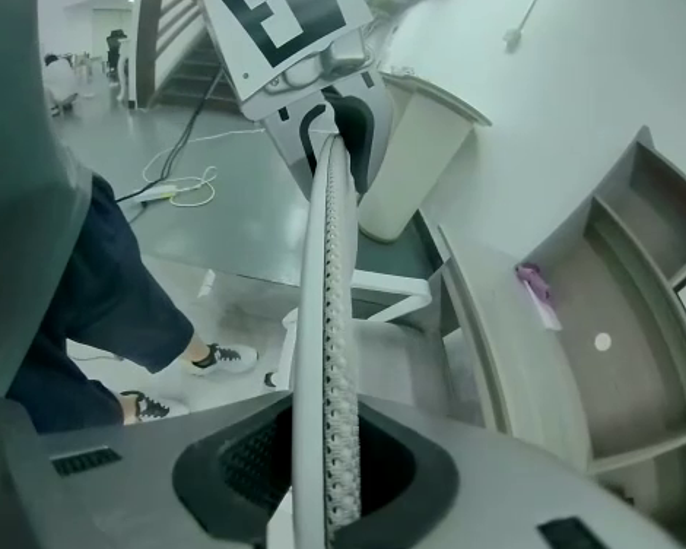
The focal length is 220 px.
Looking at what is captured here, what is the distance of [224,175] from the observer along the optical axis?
1090 millimetres

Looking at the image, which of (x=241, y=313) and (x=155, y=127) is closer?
(x=241, y=313)

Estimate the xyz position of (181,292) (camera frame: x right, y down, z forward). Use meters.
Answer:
(-0.680, 0.075, 0.787)

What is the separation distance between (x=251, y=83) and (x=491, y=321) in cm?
52.5

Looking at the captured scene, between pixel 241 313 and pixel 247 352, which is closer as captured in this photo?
pixel 247 352

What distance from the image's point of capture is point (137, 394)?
494 mm

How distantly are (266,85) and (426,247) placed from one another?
132.6 cm

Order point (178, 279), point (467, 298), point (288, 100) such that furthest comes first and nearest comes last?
1. point (178, 279)
2. point (467, 298)
3. point (288, 100)

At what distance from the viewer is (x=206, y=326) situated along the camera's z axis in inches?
32.86

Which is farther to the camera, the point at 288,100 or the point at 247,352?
the point at 247,352

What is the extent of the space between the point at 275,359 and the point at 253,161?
124.4 cm

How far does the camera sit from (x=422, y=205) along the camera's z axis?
58.47 inches

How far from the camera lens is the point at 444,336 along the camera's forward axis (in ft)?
2.82

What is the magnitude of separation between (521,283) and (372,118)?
0.71 metres

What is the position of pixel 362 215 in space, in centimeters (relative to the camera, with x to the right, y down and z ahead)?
(11.1, -32.6, 119.1)

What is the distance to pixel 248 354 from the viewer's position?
31.67 inches

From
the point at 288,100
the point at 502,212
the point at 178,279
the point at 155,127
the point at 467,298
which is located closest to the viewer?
the point at 288,100

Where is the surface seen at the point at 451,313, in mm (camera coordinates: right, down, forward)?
(416, 145, 793)

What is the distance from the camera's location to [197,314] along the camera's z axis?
0.85 m

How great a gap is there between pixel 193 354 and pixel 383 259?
0.93 meters

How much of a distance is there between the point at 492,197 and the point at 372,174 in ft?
3.42

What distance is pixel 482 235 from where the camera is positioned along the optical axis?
962mm

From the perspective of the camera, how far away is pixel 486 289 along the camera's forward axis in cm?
48.1
